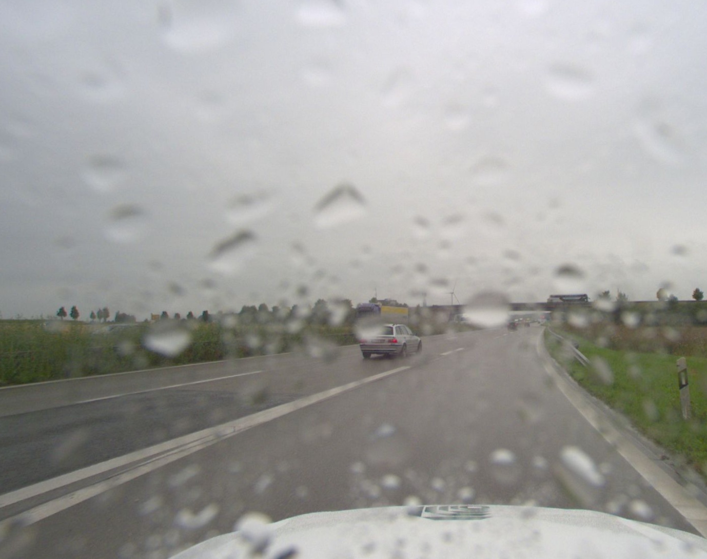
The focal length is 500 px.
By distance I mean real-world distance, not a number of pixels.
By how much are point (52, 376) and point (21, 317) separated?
2.45 m

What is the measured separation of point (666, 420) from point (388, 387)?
5.89 metres

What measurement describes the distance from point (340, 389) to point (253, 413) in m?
2.93

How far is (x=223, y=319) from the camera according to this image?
79.7ft

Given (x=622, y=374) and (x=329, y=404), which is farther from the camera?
(x=622, y=374)

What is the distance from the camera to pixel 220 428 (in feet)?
23.4

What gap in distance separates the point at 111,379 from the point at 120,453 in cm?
905

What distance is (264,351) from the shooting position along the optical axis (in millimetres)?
23824

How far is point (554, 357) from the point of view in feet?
65.2

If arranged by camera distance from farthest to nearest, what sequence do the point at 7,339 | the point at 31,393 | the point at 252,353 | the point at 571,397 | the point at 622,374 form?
the point at 252,353 > the point at 7,339 > the point at 622,374 > the point at 31,393 > the point at 571,397

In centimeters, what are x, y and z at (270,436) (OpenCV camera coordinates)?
(-102, 199, 651)

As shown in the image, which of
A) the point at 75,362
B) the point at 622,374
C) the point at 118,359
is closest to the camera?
the point at 622,374

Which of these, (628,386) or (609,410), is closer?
(609,410)

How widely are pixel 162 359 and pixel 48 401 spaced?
8.26m

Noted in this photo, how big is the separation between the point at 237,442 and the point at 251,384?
5.67 m

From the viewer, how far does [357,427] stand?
22.9ft

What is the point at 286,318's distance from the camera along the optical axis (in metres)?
30.8

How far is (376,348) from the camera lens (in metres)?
18.4

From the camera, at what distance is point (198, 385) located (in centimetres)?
1201

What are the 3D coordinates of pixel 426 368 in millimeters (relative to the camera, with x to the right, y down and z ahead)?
(2339, 2763, 15242)

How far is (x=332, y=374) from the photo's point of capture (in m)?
14.2

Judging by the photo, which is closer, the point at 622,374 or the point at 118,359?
the point at 622,374

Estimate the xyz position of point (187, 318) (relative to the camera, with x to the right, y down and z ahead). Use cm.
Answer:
(-644, 162, 2141)
